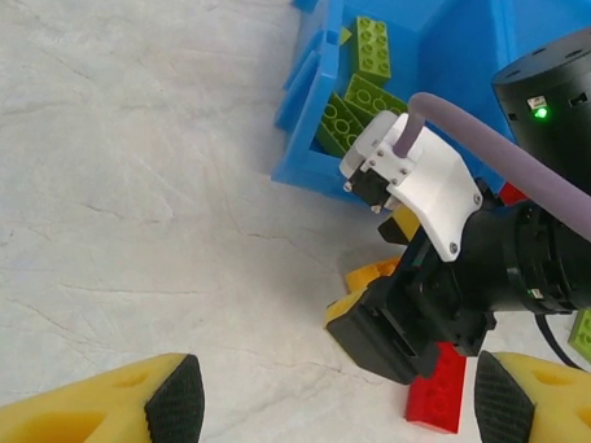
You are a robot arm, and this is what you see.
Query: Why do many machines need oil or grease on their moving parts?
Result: It reduces friction and wear between the parts as they move.
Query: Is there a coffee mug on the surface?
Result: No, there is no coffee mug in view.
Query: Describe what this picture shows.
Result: A black robot arm with a white bracket and a gripper with yellow tips reaches over a pale marbled surface, near some colorful toy bricks and a blue bin.
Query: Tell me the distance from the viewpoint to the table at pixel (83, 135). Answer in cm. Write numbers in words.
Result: thirty-six centimetres
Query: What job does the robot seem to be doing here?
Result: Sorting toy bricks
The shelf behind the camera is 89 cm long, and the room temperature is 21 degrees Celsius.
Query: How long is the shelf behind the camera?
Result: 89 cm
